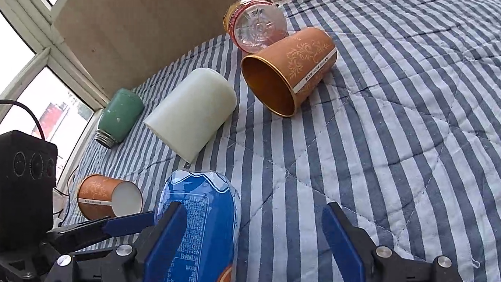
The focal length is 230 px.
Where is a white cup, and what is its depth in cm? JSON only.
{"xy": [193, 114], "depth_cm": 22.7}
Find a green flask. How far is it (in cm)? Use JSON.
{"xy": [120, 118], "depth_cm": 40.3}
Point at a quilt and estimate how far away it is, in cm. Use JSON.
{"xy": [418, 110], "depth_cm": 15.2}
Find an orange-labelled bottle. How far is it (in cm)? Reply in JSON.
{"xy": [258, 27], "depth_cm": 28.9}
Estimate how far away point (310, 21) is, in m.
0.33
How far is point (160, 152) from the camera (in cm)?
31.1
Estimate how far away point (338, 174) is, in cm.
16.2
